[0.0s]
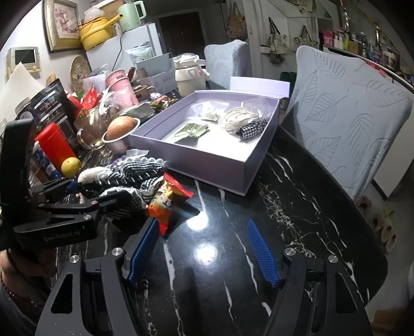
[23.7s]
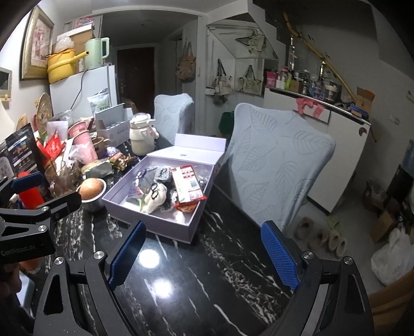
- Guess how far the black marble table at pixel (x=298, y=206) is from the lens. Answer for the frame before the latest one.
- 17.7cm
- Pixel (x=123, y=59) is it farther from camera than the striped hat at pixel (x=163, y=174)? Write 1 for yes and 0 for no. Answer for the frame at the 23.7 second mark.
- 1
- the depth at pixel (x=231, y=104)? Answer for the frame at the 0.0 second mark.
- 35.1cm
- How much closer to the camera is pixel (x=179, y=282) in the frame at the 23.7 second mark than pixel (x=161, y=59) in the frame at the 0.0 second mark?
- 35.0cm
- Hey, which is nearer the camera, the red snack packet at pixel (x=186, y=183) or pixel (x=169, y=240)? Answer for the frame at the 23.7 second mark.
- Pixel (x=169, y=240)
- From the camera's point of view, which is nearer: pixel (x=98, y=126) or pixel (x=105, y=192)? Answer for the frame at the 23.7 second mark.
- Pixel (x=105, y=192)
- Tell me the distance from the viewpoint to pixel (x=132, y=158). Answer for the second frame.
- 54.0cm
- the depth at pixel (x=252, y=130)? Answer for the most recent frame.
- 60.8cm
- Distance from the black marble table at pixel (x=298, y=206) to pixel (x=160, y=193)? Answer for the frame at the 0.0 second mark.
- 17.6cm
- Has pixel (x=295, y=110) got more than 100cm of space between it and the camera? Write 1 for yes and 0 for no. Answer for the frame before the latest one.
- 0
